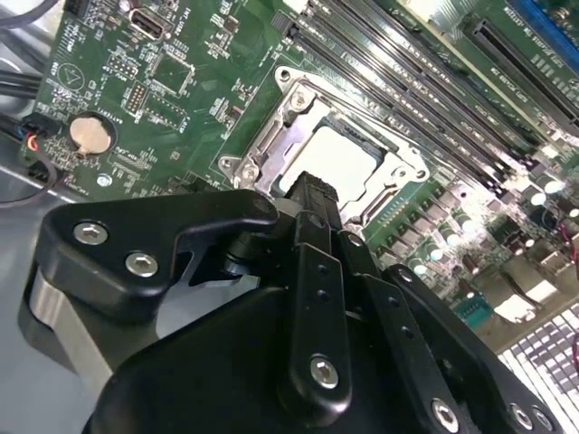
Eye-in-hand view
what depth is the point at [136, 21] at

15.2 cm

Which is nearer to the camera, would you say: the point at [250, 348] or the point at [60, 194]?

the point at [250, 348]

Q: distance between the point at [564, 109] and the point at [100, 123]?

23.6 cm

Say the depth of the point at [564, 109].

18.0 cm

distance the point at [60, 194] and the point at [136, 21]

10.8 cm

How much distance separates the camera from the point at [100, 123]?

18.1 cm

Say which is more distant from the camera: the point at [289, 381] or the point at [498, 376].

the point at [498, 376]

